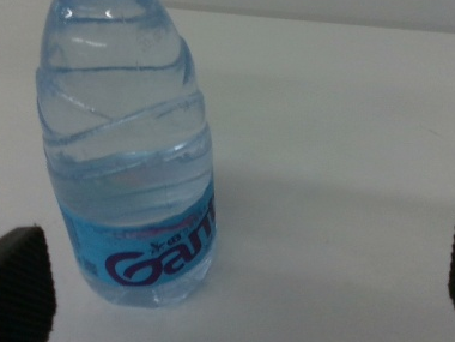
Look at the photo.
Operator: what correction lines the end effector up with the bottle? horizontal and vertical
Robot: 0.043 m to the left and 0.017 m up in the gripper's frame.
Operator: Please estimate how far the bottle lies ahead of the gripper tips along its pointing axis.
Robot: Around 0.072 m forward.
